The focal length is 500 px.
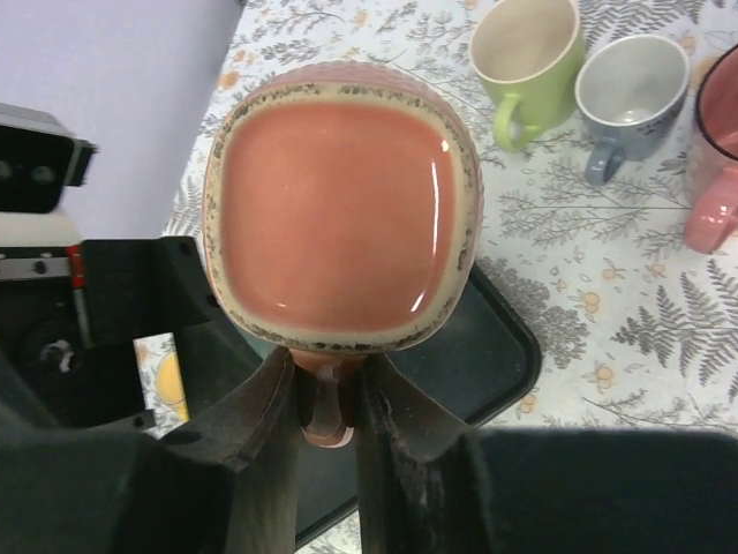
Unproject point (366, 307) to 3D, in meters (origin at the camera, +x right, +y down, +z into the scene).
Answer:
(-0.001, 0.006, 0.093)

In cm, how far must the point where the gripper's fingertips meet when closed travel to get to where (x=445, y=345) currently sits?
32.8

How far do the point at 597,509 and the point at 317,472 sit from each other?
502 millimetres

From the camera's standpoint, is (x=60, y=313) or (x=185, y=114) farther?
(x=185, y=114)

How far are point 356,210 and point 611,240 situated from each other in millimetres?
388

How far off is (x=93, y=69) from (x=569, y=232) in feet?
1.973

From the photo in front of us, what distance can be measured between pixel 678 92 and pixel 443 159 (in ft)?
1.090

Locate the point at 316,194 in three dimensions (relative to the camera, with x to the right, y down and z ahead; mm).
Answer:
(-10, -15, 89)

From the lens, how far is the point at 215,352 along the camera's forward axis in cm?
22.8

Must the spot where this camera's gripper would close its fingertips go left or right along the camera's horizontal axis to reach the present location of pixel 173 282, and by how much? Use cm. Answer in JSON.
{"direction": "left", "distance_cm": 8.5}

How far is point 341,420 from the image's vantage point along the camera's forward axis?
0.124 metres

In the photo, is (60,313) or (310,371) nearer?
(310,371)

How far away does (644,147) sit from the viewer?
1.275 feet

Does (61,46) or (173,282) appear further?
(61,46)

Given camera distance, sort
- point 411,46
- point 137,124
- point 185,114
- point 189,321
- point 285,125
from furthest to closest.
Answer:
point 185,114 > point 137,124 > point 411,46 > point 189,321 > point 285,125

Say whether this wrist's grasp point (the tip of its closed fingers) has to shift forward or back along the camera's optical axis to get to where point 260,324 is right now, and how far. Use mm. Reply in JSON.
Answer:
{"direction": "back", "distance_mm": 54}

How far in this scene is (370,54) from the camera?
1.932 ft

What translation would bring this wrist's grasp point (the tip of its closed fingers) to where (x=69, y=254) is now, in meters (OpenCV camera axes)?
(-0.124, -0.030, 0.067)

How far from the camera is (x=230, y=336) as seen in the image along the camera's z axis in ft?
0.740

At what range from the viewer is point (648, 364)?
0.389 metres

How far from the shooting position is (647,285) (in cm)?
40.2

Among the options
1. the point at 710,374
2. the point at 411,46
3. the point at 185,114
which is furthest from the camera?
the point at 185,114

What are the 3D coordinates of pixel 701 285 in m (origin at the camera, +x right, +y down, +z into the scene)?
(0.245, 0.007, 0.386)

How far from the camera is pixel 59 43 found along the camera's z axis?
1.890 ft

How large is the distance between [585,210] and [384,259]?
1.289 feet

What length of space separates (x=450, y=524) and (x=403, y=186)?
62 mm

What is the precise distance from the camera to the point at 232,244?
9.0cm
